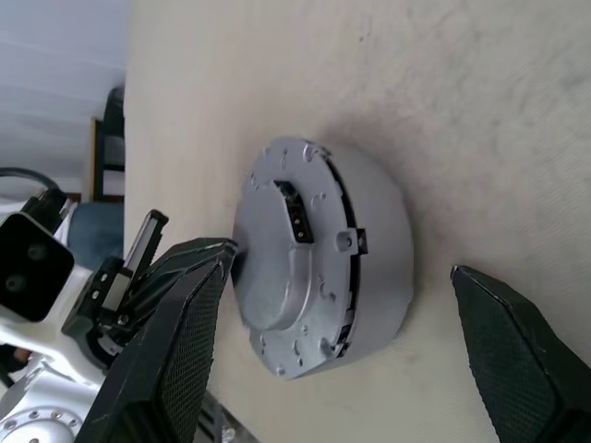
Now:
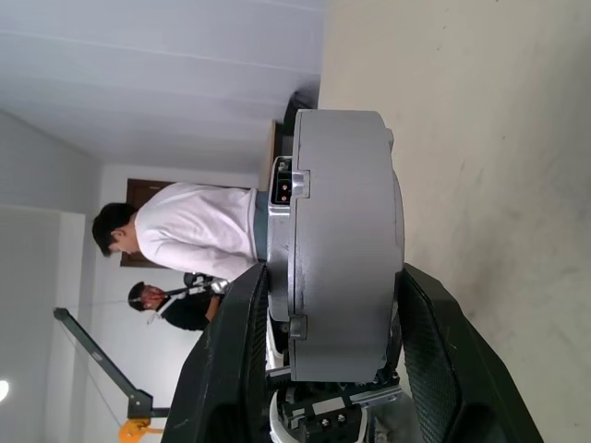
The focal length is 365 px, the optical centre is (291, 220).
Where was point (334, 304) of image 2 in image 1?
moved
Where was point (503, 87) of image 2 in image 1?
[220, 106]
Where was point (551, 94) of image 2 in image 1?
[240, 116]
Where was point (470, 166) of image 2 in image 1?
[205, 168]
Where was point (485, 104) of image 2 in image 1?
[211, 118]
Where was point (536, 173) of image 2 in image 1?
[234, 175]
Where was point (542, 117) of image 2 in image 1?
[236, 133]
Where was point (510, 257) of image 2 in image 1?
hidden
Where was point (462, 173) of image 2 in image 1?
[200, 174]
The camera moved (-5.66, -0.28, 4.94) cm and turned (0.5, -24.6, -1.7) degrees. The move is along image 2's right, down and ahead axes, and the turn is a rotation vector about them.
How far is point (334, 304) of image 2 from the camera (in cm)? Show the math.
Same point in image 1: it moved, so can't triangulate
Depth ≈ 8.6 cm
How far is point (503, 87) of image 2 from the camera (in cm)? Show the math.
Same point in image 1: (220, 106)
Lens distortion: small
Without the rotation = (220, 106) rotated by (-0.5, 24.6, 1.7) degrees = (383, 109)
Parallax in x = 383 − 503 = -120 px
Pixels from centre = 383 − 291 = 92 px
Depth = (focal length × move right − pixels from centre × move ahead) / parallax = (365 × (-5.66) − 92 × 4.94) / (-120) = (-2065.9 − 454.48) / (-120) = -2520.38 / (-120) = 21.0 cm
